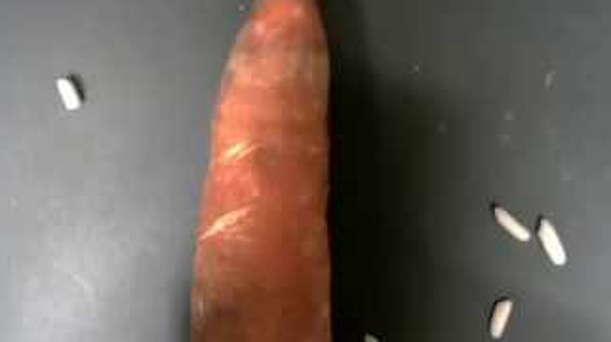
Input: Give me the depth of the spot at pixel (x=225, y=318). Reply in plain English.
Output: The spot at pixel (x=225, y=318) sits about 3.0 inches away.
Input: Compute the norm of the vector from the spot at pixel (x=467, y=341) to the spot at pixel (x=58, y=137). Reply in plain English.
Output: The distance is about 2.8 inches.
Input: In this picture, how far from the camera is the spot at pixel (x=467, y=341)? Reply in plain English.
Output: Somewhere near 3.8 inches.
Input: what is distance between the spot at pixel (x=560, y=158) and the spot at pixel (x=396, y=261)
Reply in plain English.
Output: roughly 1.1 inches
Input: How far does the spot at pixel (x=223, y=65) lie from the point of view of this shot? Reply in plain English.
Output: Depth: 3.5 inches.
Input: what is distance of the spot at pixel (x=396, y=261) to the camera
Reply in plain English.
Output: About 3.7 inches from the camera.
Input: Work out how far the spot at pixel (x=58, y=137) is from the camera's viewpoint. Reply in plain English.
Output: About 3.7 inches from the camera.
